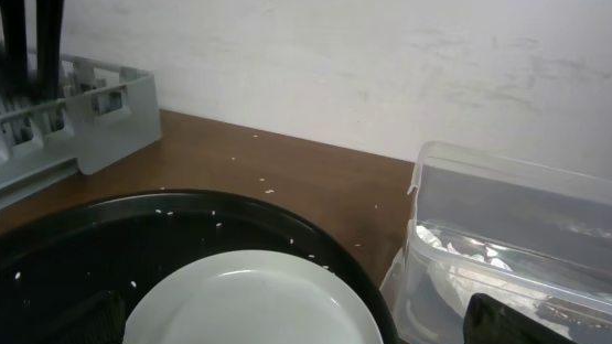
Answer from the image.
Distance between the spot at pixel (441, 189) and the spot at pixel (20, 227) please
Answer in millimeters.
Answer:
Roughly 424 mm.
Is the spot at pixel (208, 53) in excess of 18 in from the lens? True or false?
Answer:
True.
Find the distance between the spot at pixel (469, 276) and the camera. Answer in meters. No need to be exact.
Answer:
Depth: 0.23 m.
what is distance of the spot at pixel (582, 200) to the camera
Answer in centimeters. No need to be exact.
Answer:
I'd estimate 36 cm.
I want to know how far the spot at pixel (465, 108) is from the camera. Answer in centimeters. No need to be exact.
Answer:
Depth: 56 cm.
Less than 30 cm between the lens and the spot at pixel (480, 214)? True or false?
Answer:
False.
